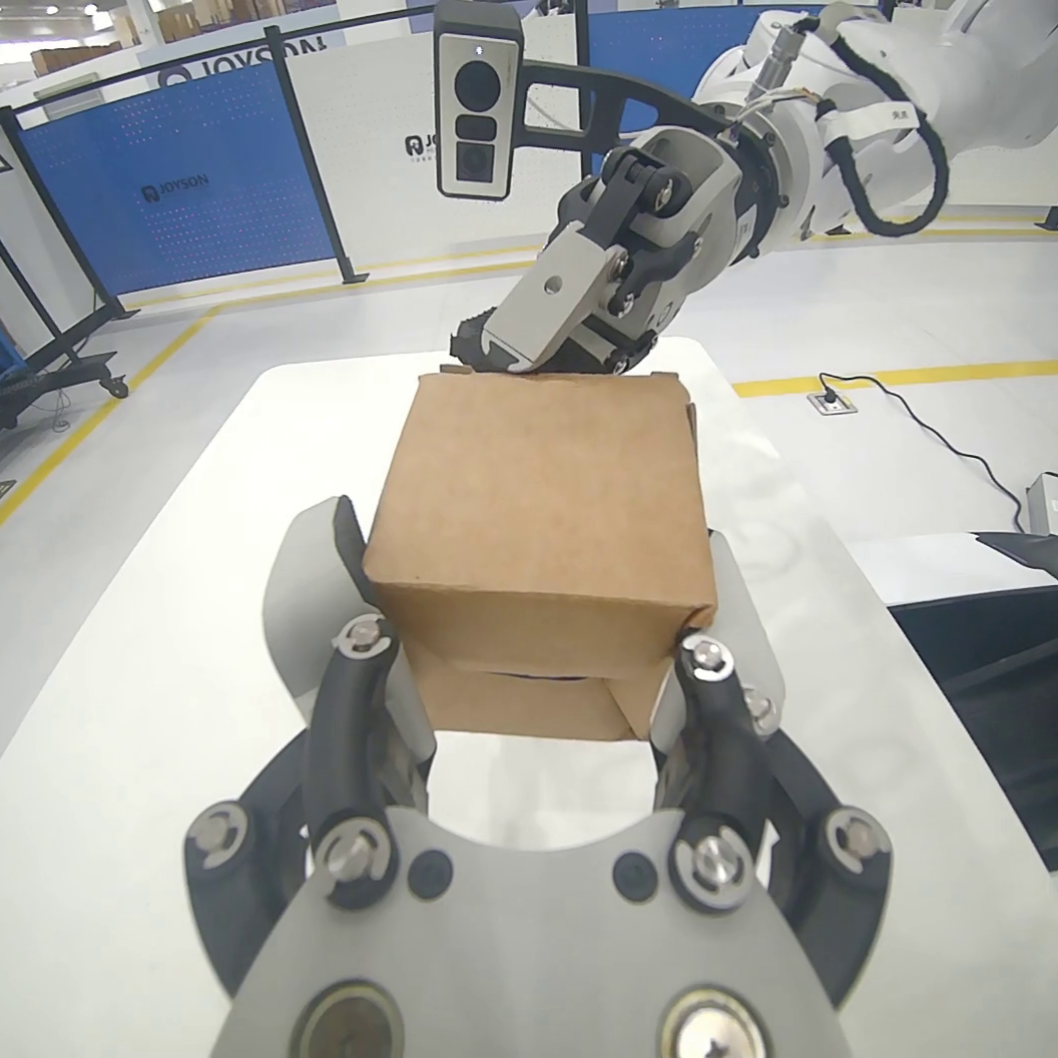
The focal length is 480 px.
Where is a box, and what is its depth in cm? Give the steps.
Position in the image: (541, 563)
Edge pixels: (367, 553), (710, 558)
Size in the image = √((710 - 367)² + (558 - 553)²) = 343 px
Physical size ≈ 7.1 cm
Depth = focal length × physical size / size in the image = 480 × 7.1 / 343 = 9.9 cm
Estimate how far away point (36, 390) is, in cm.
185.0
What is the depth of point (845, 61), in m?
0.177
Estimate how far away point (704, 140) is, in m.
0.168
